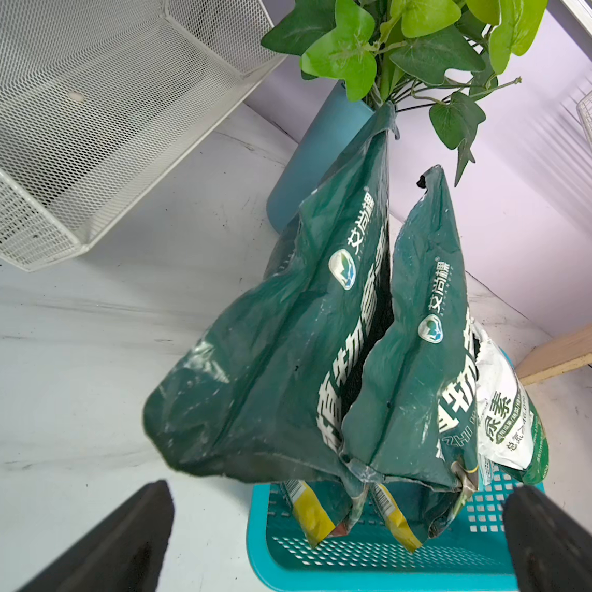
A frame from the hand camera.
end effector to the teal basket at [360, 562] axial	10.3 centimetres.
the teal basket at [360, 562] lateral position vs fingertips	Right by 1.3 centimetres.
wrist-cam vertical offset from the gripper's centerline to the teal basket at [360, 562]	Down by 21.5 centimetres.
